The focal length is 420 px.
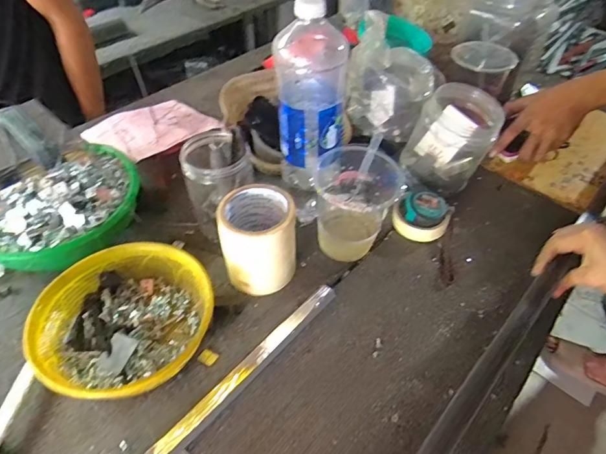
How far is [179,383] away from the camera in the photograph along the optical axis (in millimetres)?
496

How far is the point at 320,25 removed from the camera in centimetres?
47.3

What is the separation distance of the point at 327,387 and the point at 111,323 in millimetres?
267

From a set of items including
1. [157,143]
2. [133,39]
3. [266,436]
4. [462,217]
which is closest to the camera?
[266,436]

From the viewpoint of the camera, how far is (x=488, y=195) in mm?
710

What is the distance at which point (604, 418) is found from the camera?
5.121ft

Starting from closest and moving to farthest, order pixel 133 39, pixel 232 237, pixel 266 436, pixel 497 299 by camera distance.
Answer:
pixel 266 436, pixel 232 237, pixel 497 299, pixel 133 39

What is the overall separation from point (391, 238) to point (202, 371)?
0.325 metres

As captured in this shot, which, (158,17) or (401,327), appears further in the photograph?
(158,17)

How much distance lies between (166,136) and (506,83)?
658 mm

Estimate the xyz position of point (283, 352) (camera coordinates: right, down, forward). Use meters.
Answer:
(-0.023, 0.152, 0.517)

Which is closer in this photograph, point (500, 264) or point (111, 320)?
point (111, 320)

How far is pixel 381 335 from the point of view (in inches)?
21.33

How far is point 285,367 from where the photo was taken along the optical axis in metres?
0.506

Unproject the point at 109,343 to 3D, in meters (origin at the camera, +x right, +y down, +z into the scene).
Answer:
(-0.217, 0.131, 0.491)

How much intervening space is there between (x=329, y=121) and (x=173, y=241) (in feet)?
1.009

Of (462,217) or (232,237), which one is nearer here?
(232,237)

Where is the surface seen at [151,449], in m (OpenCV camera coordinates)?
(-0.155, 0.228, 0.444)

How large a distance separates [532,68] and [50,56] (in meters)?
1.009

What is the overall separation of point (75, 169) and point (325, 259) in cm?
38.6

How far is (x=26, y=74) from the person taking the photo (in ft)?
2.931

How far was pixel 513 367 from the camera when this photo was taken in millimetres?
515

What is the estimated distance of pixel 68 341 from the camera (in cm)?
50.7
